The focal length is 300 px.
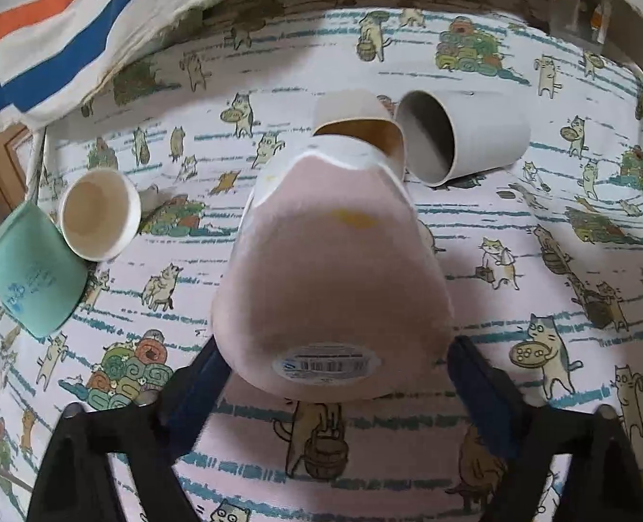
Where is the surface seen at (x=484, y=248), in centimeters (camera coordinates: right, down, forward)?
(11.0, -0.9, 17.7)

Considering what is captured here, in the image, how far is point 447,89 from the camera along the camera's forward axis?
9.57 inches

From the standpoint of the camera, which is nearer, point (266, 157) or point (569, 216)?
point (569, 216)

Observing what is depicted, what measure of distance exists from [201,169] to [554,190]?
399 mm

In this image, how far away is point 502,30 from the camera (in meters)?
0.19

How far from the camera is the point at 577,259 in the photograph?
16.1 cm

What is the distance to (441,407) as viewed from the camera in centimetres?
11.4

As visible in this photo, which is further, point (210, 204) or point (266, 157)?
point (266, 157)

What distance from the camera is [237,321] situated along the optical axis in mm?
83

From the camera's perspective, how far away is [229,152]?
0.31 m

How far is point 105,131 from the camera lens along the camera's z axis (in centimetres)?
30.9

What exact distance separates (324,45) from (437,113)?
0.13 meters

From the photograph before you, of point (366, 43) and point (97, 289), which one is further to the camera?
point (366, 43)

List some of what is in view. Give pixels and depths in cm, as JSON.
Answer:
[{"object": "pink cup", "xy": [335, 272], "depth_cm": 8.0}, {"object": "tablecloth", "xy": [507, 234], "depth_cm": 18.3}]

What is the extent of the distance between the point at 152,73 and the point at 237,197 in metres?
0.22

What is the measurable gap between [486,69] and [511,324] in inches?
10.10

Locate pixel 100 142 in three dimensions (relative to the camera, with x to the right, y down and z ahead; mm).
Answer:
(-331, -171, 318)

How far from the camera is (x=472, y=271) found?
6.51 inches
